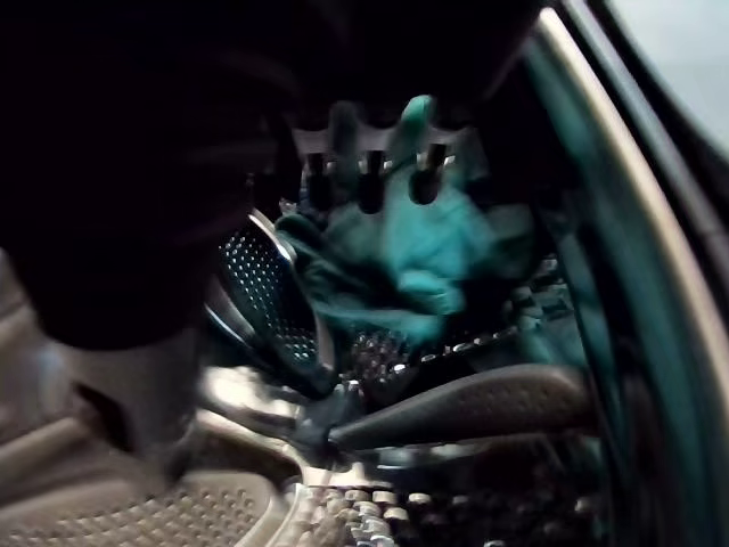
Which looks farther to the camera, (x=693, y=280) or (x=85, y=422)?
(x=85, y=422)

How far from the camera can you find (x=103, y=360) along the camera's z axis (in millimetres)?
68

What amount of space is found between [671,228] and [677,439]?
1.51 inches

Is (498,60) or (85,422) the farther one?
(85,422)

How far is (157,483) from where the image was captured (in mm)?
98

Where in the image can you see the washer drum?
(275, 309)

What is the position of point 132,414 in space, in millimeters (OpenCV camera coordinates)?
(-48, 28, 80)

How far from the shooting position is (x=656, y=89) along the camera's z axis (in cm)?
7.2

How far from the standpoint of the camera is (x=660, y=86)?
0.071 meters

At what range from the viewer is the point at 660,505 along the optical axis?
0.234ft

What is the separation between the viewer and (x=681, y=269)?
61 mm

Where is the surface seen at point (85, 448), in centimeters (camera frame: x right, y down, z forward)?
(-6.1, 3.7, 8.3)

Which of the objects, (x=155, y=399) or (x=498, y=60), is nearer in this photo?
(x=498, y=60)

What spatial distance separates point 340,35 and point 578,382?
95 millimetres

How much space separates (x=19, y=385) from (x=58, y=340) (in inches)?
2.67

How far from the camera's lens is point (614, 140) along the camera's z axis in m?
0.070

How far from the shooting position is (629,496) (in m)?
0.080

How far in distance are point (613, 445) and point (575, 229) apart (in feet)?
0.168
